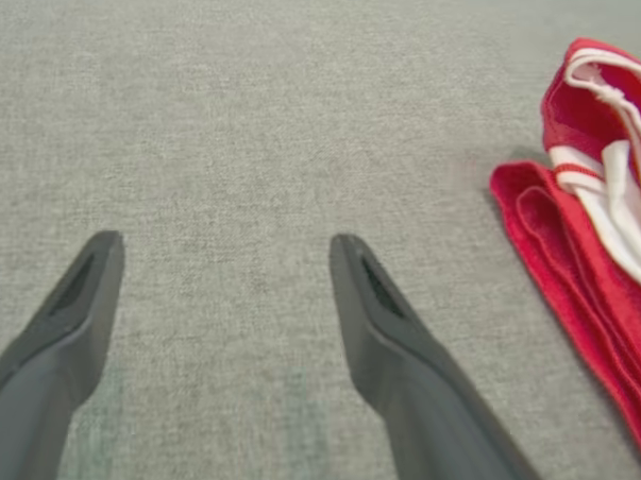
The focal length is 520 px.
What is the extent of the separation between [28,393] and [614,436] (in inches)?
5.59

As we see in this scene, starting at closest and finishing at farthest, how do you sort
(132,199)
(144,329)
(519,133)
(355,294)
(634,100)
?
(355,294)
(144,329)
(132,199)
(634,100)
(519,133)

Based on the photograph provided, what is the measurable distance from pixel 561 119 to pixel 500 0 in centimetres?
19.9

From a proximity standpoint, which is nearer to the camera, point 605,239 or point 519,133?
point 605,239

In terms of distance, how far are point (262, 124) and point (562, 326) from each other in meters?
0.12

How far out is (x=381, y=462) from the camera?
12.7cm

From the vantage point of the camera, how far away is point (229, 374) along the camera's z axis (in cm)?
13.1

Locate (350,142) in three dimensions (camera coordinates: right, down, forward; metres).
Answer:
(0.011, -0.037, 0.204)

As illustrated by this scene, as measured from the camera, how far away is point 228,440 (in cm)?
12.1

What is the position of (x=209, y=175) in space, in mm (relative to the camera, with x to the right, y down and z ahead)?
(-38, -23, 177)

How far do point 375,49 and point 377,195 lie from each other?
11.3 centimetres

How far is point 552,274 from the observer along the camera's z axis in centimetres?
17.6

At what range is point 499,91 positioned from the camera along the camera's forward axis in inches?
9.96

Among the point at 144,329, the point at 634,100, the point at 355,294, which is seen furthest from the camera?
the point at 634,100

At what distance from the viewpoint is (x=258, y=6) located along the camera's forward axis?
288 mm

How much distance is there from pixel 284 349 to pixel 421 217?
2.82 inches

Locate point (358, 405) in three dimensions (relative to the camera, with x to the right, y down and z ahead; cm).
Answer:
(0.9, 4.1, 13.5)

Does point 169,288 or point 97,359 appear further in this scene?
point 169,288

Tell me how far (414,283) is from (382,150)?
0.06 m

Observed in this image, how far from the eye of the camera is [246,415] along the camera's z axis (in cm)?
12.6

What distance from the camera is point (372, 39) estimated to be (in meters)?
0.27

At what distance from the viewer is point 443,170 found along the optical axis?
0.20 meters

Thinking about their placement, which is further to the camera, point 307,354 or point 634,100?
point 634,100
